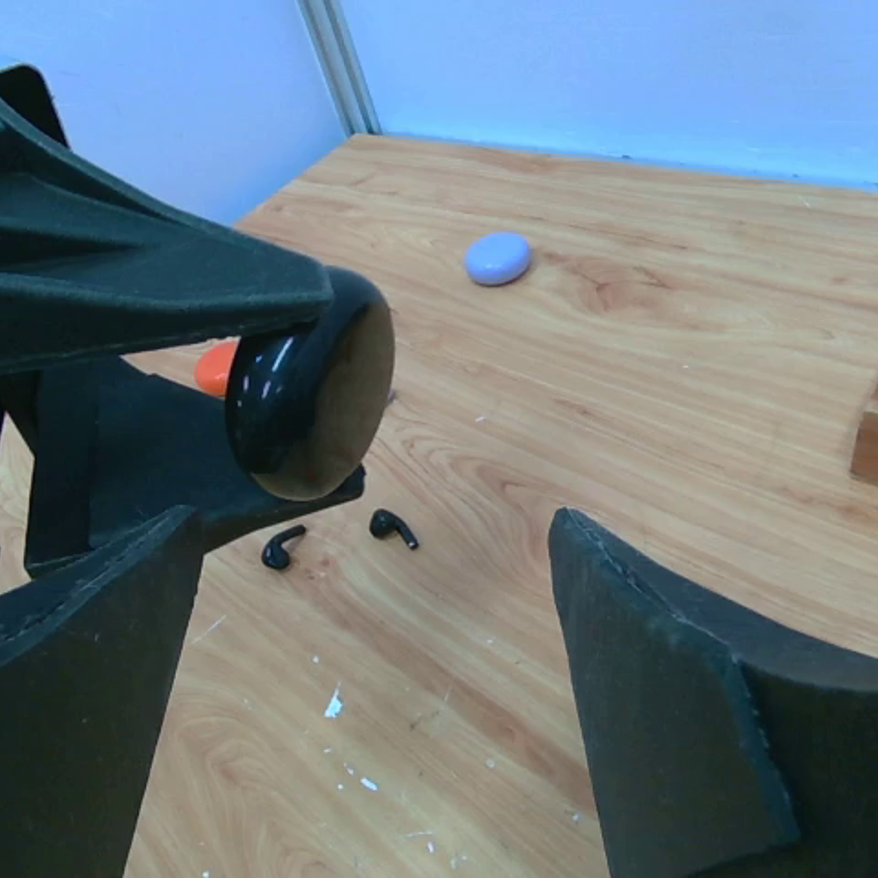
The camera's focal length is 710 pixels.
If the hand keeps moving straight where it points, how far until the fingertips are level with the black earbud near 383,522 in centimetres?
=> About 13.9 cm
